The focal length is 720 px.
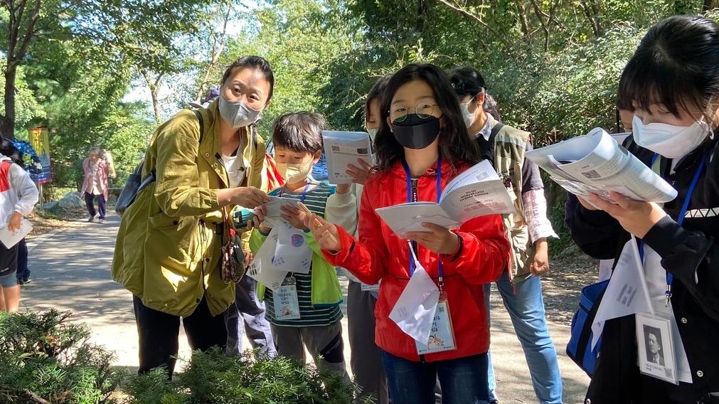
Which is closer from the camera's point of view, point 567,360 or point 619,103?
point 619,103

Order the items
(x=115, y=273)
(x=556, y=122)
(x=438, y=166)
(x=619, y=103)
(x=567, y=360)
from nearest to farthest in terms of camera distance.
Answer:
1. (x=619, y=103)
2. (x=438, y=166)
3. (x=115, y=273)
4. (x=567, y=360)
5. (x=556, y=122)

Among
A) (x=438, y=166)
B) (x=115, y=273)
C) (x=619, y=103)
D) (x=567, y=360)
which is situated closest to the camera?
(x=619, y=103)

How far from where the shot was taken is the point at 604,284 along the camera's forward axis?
2.42m

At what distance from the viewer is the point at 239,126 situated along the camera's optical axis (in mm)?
3524

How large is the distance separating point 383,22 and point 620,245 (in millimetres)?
14388

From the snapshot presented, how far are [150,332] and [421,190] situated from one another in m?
1.56

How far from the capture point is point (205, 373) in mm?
2529

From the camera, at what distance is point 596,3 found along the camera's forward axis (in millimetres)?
12535

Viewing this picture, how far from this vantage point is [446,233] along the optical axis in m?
2.53

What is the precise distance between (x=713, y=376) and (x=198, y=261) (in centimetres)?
233

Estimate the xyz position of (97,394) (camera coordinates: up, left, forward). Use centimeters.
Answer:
(-77, 104, 282)

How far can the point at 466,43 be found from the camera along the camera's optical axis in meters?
14.8

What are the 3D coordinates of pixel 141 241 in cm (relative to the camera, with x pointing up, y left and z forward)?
(-19, 105, 344)

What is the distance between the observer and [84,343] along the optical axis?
3242mm

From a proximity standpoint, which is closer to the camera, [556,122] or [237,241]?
[237,241]

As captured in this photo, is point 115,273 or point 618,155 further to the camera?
point 115,273

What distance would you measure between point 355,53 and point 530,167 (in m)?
12.9

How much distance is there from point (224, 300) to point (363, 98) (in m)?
10.2

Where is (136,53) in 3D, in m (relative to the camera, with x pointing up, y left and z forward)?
(3.52, 5.28, 16.94)

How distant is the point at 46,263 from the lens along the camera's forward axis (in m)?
11.4

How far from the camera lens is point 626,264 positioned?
2169 millimetres

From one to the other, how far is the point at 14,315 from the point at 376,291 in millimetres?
1767
